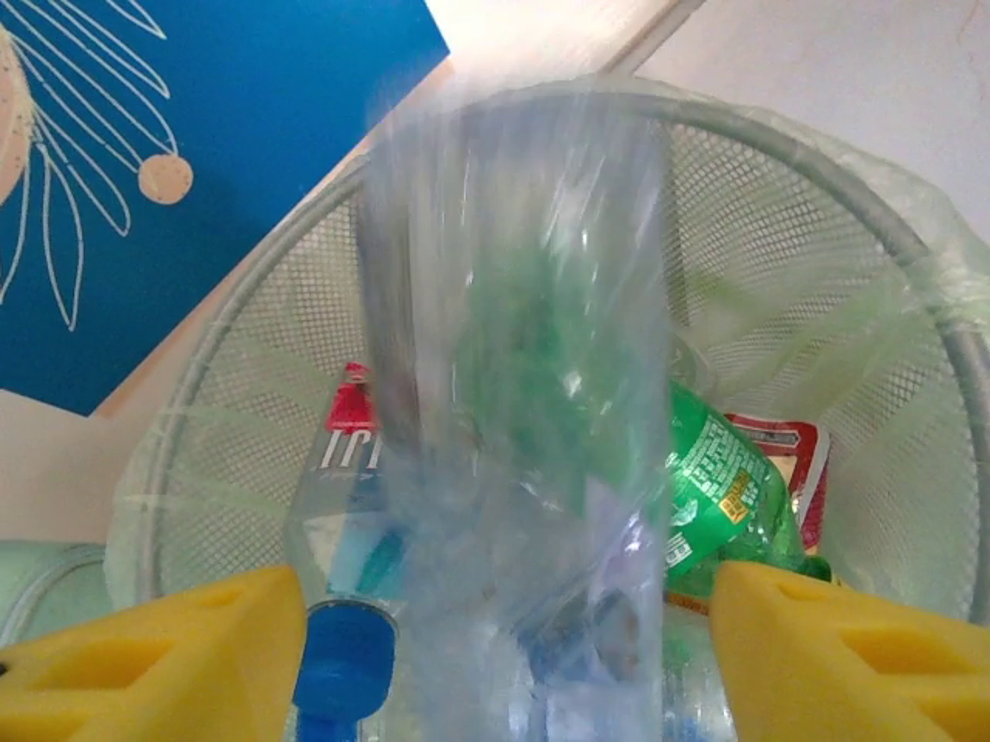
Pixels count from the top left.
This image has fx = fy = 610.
For a person standing opposite the camera and facing it, which side of the blue cap at <341, 665> is the green bottle at <721, 479> on from their point of view, right or left? Format: JSON
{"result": "left"}
Gust hitting the green bottle at <721, 479> on its outward-facing side: would it move left or right in the photo? Format: JSON
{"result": "left"}
